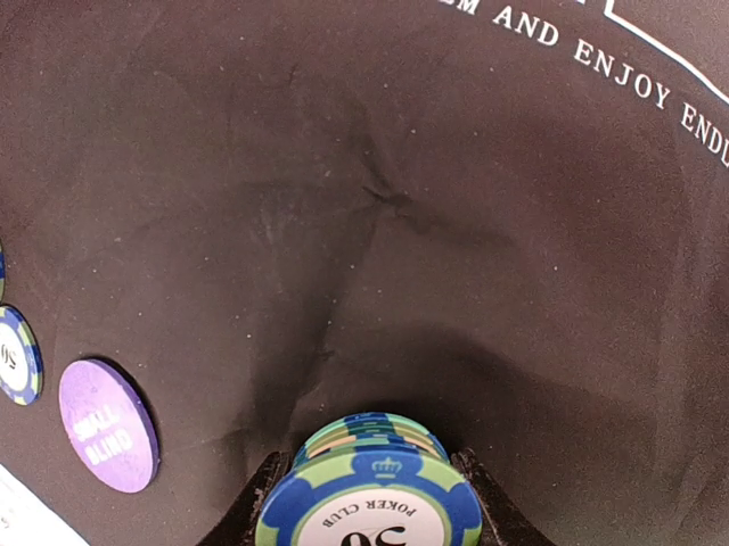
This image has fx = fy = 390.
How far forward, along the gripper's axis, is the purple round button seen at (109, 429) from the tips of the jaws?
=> approx. 0.005 m
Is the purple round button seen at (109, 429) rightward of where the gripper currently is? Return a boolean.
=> false
